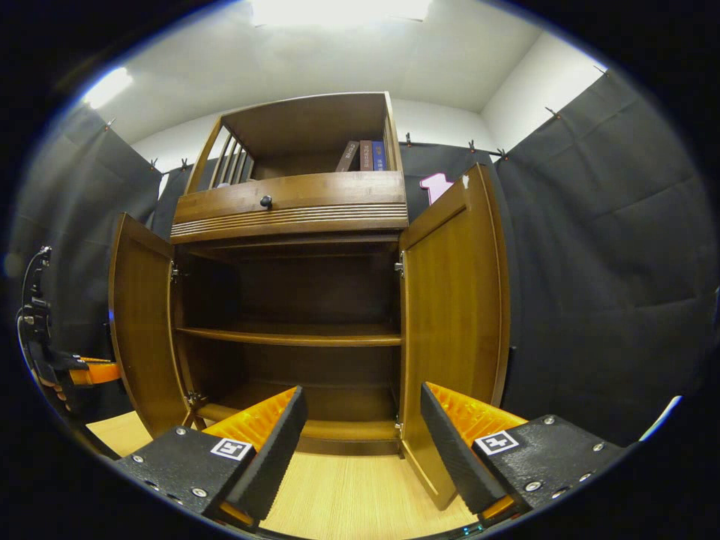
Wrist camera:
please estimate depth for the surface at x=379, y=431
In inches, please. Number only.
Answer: 18.0
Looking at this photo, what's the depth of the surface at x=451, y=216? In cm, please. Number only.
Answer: 24.3
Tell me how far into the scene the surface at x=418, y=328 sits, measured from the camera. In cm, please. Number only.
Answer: 37.1
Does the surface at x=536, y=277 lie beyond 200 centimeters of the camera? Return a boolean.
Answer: False
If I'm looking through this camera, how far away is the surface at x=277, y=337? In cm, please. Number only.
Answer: 46.0
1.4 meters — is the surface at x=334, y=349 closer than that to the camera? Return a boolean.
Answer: True
